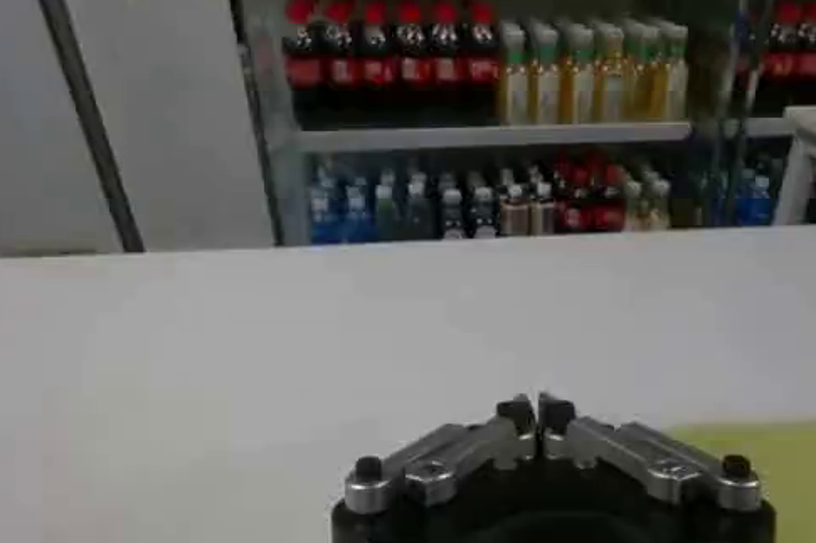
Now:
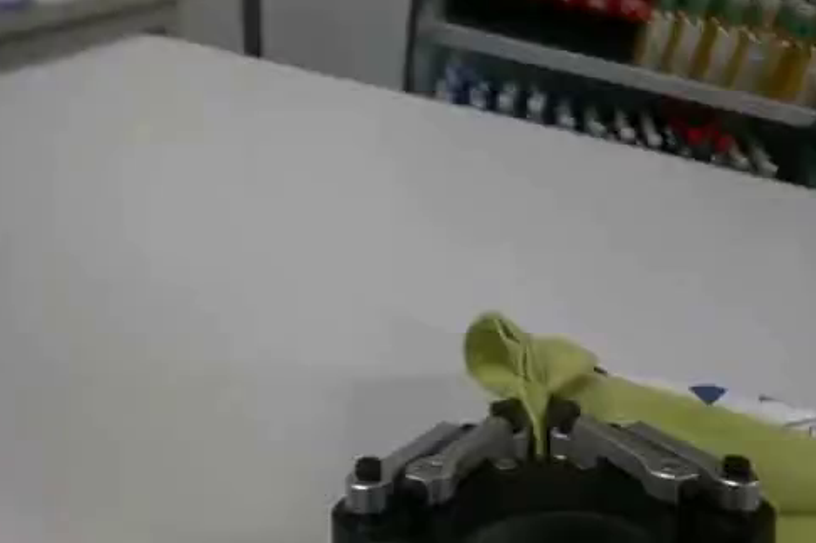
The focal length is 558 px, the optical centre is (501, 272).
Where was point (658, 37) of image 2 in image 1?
[517, 92]
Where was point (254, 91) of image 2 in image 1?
[34, 304]
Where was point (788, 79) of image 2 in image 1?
[651, 100]
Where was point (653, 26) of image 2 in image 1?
[509, 82]
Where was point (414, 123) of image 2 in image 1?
[239, 287]
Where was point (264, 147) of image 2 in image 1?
[32, 388]
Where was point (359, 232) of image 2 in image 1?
[146, 488]
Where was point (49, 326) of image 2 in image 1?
out of view
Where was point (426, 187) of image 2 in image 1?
[247, 379]
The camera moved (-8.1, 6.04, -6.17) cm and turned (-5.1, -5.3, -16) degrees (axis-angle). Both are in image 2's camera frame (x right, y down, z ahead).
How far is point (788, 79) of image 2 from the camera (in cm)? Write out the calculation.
Match in image 1: (651, 100)
Lens distortion: small
With the camera's turn undone = (651, 100) rotated by (5.1, 5.3, 16) degrees = (765, 97)
Parallax in x = 765 - 788 = -23 px
Pixels from centre = 765 - 501 = 264 px
Depth = (focal length * move right - pixels from centre * move ahead) / parallax = (558 * (-8.1) - 264 * (-6.17)) / (-23) = (-4519.8 - (-1628.88)) / (-23) = -2890.92 / (-23) = 125.7 cm
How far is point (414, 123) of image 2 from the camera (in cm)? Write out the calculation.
Match in image 1: (239, 287)
Lens distortion: small
With the camera's turn undone = (239, 287) rotated by (5.1, 5.3, 16) degrees = (310, 175)
Parallax in x = 310 - 414 = -104 px
Pixels from centre = 310 - 501 = -191 px
Depth = (focal length * move right - pixels from centre * move ahead) / parallax = (558 * (-8.1) - (-191) * (-6.17)) / (-104) = (-4519.8 - 1178.47) / (-104) = -5698.27 / (-104) = 54.8 cm
